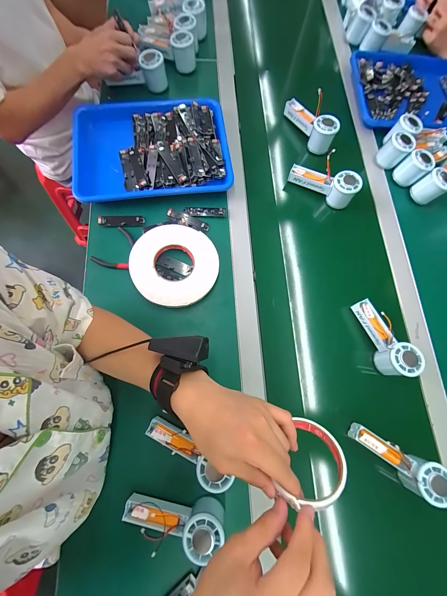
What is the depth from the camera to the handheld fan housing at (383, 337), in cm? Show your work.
Edge pixels: (350, 307), (418, 376)
Actual size across the view ≈ 18.7 cm
Size in pixels = √((418 - 350)² + (376 - 307)²) = 97 px
Focal length ≈ 240 px
Depth = focal length · actual size / size in pixels = 240 · 18.7 / 97 = 46.3 cm
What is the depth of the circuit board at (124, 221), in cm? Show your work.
Edge pixels: (97, 221), (144, 221)
Actual size across the view ≈ 10.0 cm
Size in pixels = 144 - 97 = 47 px
Depth = focal length · actual size / size in pixels = 240 · 10.0 / 47 = 51.1 cm
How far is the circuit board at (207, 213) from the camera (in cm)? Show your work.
Edge pixels: (183, 212), (226, 212)
Actual size across the view ≈ 9.4 cm
Size in pixels = 226 - 183 = 43 px
Depth = focal length · actual size / size in pixels = 240 · 9.4 / 43 = 52.5 cm
